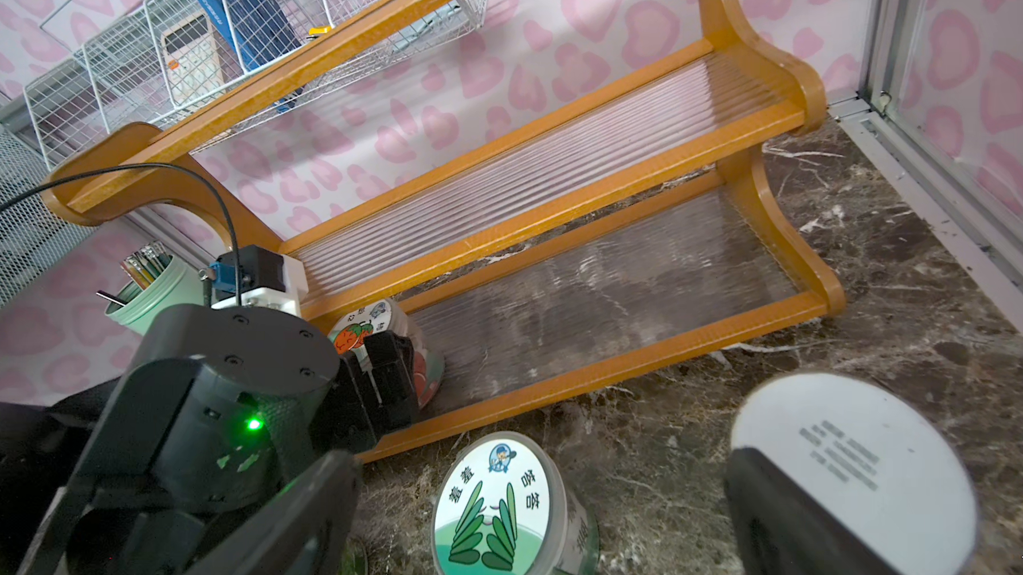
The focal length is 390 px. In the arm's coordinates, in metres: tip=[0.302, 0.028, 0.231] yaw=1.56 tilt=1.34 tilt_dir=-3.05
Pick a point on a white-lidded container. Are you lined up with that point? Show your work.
White-lidded container: at (526, 552)
Where the gripper would land if lowered vertically: below the picture
Offset right in the picture ≈ -0.062 m
Offset up in the picture ≈ 0.020 m
Picture right, in the arm's axes = (cos(yaw), sin(yaw)) = (cos(1.56), sin(1.56)) = (0.011, 1.000)
Picture up, in the arm's axes = (-sin(yaw), cos(yaw)) = (-1.000, 0.011)
Move = offset right × picture right + offset up × picture up = -0.062 × (0.011, 1.000) + 0.020 × (-1.000, 0.011) = (-0.021, -0.062) m
Target = tip + move = (0.302, 0.028) + (-0.021, -0.062) = (0.281, -0.034) m
Length of the move = √((-0.021)² + (-0.062)²) = 0.065 m
Lined up (within 0.02 m)? 0.065 ≥ 0.02, so no
